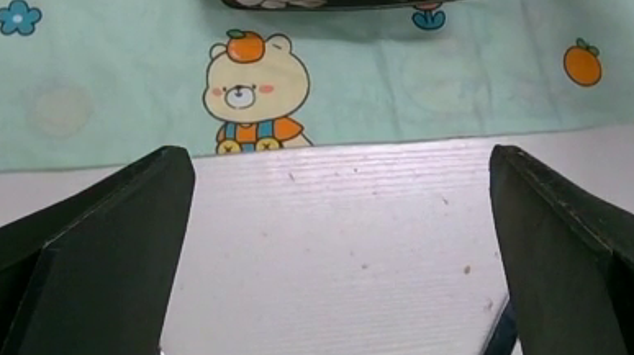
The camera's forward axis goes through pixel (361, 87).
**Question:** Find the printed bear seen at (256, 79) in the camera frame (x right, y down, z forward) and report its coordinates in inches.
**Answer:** (-2.8, -0.2, 16.9)

